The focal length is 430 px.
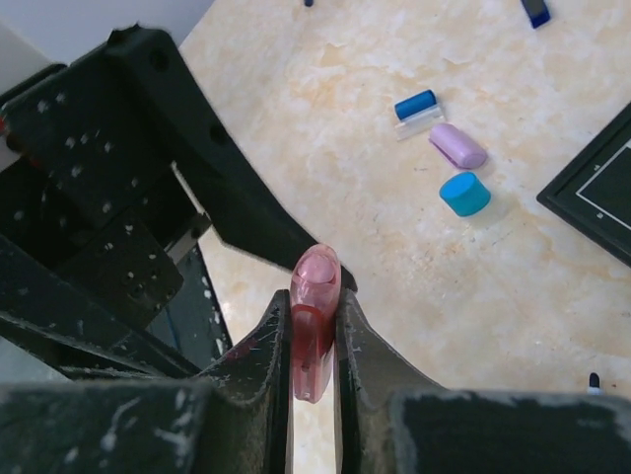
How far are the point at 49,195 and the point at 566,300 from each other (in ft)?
0.856

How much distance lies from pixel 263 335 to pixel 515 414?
7.5 centimetres

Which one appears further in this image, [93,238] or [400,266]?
[400,266]

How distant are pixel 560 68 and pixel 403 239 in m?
0.160

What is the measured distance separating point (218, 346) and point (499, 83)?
33.0cm

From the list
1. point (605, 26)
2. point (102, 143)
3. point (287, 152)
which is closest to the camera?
point (102, 143)

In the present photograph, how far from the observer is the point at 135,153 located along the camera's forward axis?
0.165 metres

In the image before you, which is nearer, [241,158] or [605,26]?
[241,158]

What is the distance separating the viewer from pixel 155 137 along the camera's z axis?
169 mm

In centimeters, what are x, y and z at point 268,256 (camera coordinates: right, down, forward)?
(-2.1, 0.9, 19.3)

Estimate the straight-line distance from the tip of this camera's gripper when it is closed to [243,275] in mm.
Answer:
281

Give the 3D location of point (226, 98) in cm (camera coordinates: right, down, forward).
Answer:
(-11.4, -17.7, 54.8)

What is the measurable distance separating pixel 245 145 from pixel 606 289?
37.7cm

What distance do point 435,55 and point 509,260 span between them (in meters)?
0.194

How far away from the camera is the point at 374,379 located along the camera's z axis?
74 mm

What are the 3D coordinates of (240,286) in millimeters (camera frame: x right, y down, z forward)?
(-73, 49, 418)

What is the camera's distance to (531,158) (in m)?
0.281

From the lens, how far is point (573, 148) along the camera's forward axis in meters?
0.266

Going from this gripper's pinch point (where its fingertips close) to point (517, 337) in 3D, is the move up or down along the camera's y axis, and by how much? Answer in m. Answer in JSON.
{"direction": "down", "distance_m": 0.039}

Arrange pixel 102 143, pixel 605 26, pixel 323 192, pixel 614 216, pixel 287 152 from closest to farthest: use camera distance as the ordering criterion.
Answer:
pixel 102 143 → pixel 614 216 → pixel 605 26 → pixel 323 192 → pixel 287 152

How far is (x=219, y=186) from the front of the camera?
16.7 centimetres

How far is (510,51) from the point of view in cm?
31.7

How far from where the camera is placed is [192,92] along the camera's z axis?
0.159 meters

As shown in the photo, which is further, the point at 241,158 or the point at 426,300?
the point at 426,300

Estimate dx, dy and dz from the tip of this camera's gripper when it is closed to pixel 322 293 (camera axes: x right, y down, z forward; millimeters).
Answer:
(1, -7, -40)

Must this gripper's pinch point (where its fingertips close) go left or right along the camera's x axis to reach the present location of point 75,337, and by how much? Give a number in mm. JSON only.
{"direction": "left", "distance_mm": 72}

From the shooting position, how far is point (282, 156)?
1.452 ft
